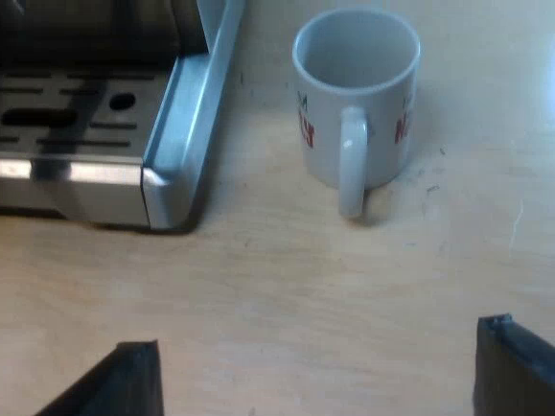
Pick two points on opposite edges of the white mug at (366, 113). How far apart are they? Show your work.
Actual size ≈ 7.8 cm
Edge pixels: (297, 107), (412, 118)
Apparent size = √((412 − 297)² + (118 − 107)²) = 116 px
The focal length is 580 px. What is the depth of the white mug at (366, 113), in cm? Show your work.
Distance from the camera = focal length × actual size ÷ apparent size = 580 × 7.8 ÷ 116 = 39.0 cm
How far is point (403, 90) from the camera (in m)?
0.37
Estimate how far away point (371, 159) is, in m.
0.40
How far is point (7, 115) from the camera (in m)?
0.42
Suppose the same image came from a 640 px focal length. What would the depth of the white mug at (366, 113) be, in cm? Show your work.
Distance from the camera = focal length × actual size ÷ apparent size = 640 × 7.8 ÷ 116 = 43.0 cm
